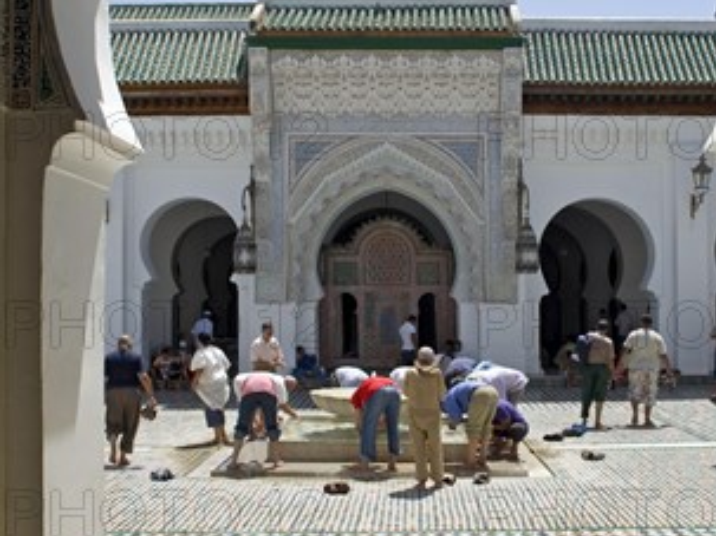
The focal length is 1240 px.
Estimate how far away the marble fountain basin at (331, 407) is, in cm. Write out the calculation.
Opposite edges: (310, 391), (358, 421)
True size ≈ 37.7 cm
Size in pixels = √((358 − 310)² + (421 − 391)²) = 57 px
Distance = focal length × true size / size in pixels = 1240 × 37.7 / 57 = 820.1 cm
